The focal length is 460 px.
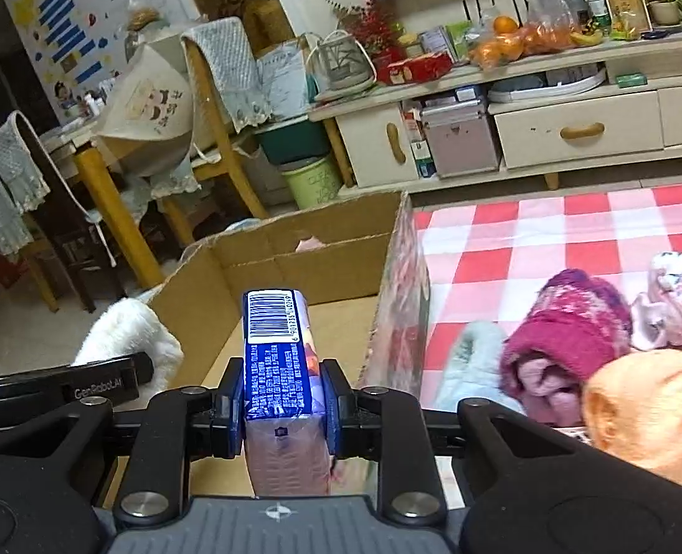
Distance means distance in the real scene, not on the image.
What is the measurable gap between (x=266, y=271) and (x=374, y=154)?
1050 mm

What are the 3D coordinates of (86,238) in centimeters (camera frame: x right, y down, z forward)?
(-87.9, -12.8, 143.5)

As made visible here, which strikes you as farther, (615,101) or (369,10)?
(369,10)

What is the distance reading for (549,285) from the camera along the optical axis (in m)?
0.23

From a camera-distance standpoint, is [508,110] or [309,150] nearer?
[508,110]

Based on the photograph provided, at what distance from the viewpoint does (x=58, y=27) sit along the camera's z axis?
6.081 ft

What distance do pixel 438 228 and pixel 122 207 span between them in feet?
4.20

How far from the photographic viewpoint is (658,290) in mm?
231

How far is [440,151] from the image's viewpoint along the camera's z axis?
4.115 feet

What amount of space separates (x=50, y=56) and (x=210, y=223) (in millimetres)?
1426

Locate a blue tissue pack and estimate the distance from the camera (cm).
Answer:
(278, 361), 11.6 cm

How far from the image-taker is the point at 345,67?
1.34 m

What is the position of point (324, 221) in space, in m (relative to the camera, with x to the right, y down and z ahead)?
(-0.013, -0.045, 0.376)

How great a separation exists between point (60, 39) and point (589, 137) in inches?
96.83

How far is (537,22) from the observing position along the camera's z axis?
98.7 cm

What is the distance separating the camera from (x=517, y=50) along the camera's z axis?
1.02m

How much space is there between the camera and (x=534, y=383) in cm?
20.1

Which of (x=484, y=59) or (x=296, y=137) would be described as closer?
(x=484, y=59)
